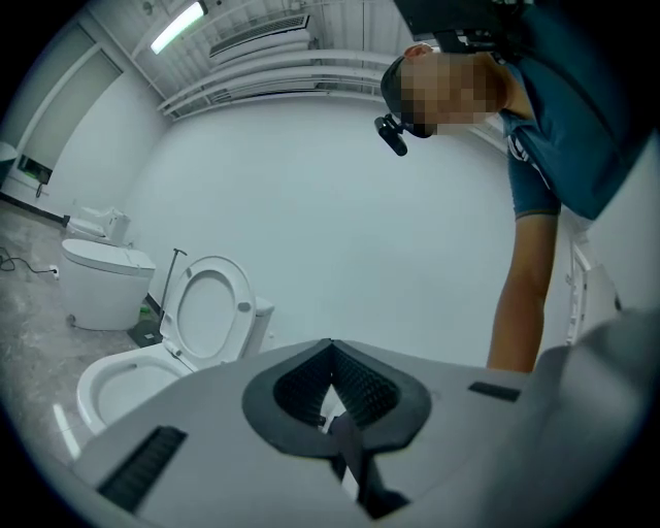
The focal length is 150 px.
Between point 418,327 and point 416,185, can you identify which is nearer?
point 418,327

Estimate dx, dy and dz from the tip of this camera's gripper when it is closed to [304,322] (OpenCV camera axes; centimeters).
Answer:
(-15.1, 28.3, 74.2)

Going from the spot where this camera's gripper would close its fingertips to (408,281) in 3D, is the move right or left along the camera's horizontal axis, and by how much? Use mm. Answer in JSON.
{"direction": "right", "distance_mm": 447}

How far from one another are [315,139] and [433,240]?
118.3cm

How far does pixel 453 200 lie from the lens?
2.918 feet

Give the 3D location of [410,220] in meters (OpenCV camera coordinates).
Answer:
(0.509, -0.273, 0.895)

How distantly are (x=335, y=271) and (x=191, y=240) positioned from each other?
119.7 cm

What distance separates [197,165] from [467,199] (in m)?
2.51

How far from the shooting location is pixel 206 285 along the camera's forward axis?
1.542 feet

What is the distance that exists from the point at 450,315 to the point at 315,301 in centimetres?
81.7

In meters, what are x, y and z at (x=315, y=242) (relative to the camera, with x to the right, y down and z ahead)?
(-0.088, -0.125, 0.925)

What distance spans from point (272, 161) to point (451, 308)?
5.373 feet

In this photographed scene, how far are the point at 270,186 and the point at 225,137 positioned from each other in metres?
1.08

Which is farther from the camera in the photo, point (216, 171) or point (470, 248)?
point (216, 171)

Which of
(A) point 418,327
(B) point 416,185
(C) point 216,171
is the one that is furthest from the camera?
(C) point 216,171

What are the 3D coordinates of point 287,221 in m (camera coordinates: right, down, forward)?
(-0.275, -0.274, 0.967)

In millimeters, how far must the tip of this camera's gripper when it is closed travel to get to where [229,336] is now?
465

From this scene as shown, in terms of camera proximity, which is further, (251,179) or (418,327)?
(251,179)

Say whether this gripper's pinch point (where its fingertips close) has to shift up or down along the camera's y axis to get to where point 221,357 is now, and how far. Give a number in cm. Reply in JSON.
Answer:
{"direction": "down", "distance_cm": 24.4}

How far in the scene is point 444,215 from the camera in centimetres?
87.9

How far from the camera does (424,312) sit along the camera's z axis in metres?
0.80

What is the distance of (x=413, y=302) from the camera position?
0.81 m

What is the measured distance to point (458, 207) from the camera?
0.88 meters

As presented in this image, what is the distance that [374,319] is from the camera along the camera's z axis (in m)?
0.82

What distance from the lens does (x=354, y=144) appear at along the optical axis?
1.03 metres

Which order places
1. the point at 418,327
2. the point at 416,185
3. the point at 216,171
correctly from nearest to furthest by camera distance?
the point at 418,327 → the point at 416,185 → the point at 216,171

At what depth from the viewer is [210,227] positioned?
1022mm
